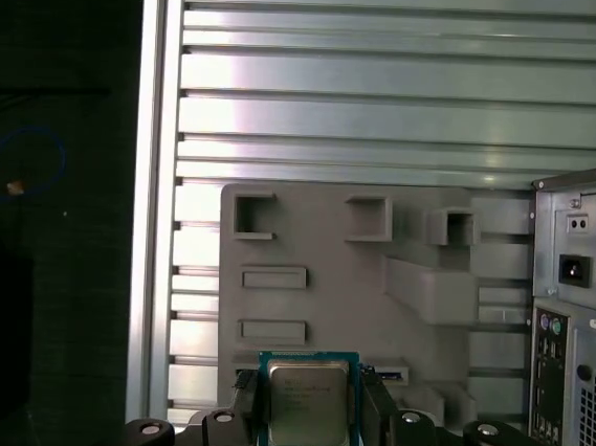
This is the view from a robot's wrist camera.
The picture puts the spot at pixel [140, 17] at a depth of 123 centimeters.
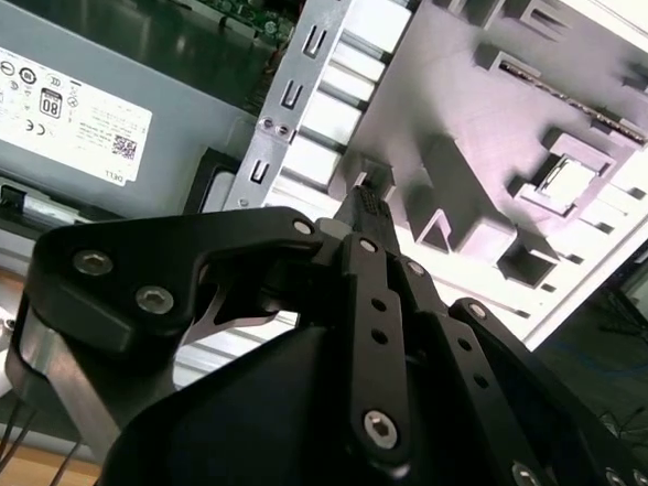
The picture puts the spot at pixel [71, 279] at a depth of 7 centimeters.
